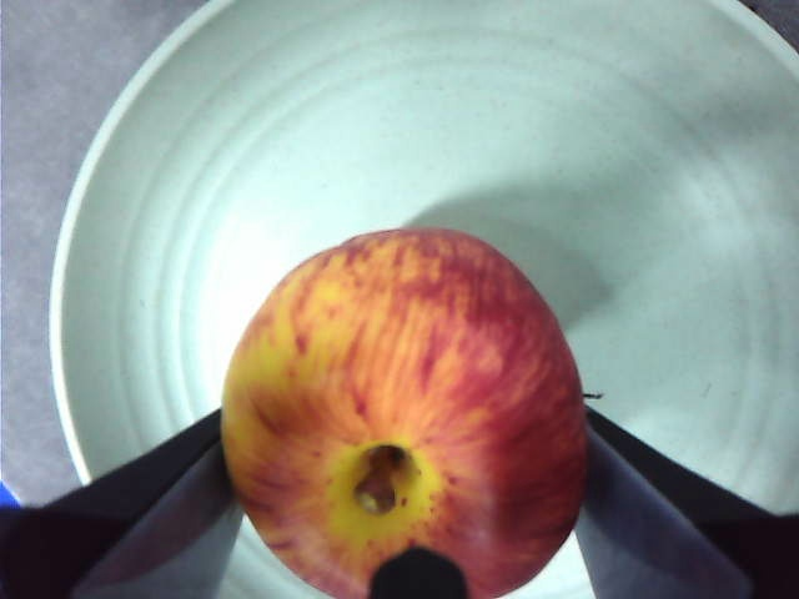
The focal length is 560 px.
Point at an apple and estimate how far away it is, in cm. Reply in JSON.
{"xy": [403, 408], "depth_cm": 8.3}
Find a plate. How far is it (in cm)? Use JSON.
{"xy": [612, 140], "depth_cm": 13.8}
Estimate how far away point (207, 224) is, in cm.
15.0
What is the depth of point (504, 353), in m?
0.085
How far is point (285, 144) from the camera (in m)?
0.150
